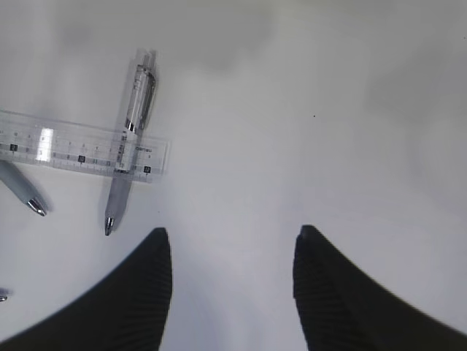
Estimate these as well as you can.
To grab the grey pen at pixel x=12, y=177, do I steer left or right?
left

Is the gap between the fingertips and the ruler smaller than 41 centimeters? Return a boolean.
True

Advance the TCP 6.5 centimeters along its approach direction: would it remain short of the grey pen at pixel x=12, y=177? Return a boolean.
True

